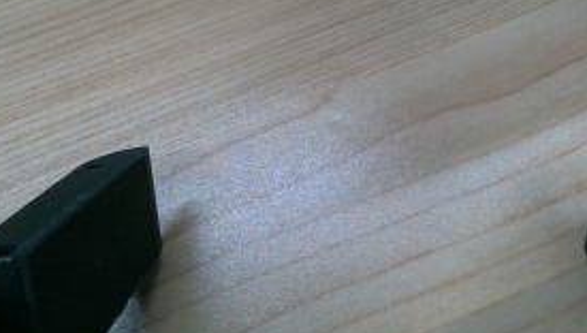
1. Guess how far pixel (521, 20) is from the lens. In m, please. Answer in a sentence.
From where the picture was taken, pixel (521, 20) is about 0.147 m away.
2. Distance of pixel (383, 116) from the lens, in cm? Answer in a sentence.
In camera coordinates, pixel (383, 116) has a depth of 13.7 cm.
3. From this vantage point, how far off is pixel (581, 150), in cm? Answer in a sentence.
From where the picture was taken, pixel (581, 150) is about 12.7 cm away.
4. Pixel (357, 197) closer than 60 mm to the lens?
No
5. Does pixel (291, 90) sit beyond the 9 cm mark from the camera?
Yes
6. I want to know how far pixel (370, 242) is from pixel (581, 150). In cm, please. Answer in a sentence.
As the crow flies, pixel (370, 242) to pixel (581, 150) is 6.7 cm.
